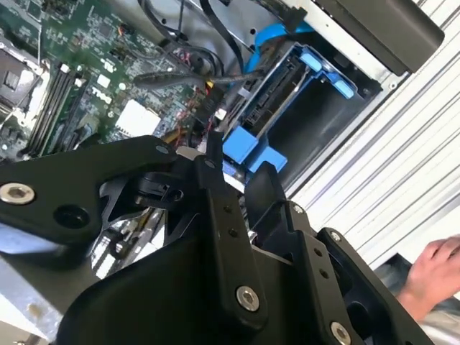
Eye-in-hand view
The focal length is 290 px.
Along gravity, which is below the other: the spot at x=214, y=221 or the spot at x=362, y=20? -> the spot at x=362, y=20
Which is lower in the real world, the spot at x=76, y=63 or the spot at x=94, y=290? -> the spot at x=76, y=63
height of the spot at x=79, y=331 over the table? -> 0.329 metres
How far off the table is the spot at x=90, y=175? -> 0.291 metres
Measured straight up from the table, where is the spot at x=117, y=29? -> 0.000 metres
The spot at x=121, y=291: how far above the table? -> 0.318 metres
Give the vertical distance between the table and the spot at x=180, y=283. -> 0.311 metres
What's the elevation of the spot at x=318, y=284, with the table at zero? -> 0.303 metres
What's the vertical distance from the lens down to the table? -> 0.360 metres
